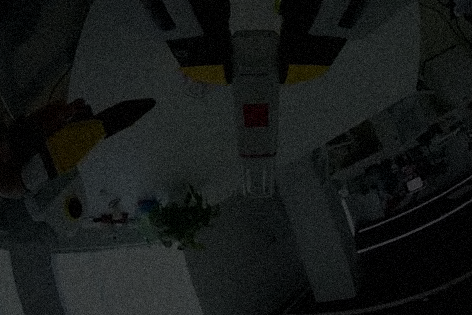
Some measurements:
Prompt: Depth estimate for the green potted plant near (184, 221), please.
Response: about 89.8 centimeters

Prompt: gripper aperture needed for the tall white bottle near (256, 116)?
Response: about 2.5 centimeters

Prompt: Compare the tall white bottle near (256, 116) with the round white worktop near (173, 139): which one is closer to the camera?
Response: the tall white bottle

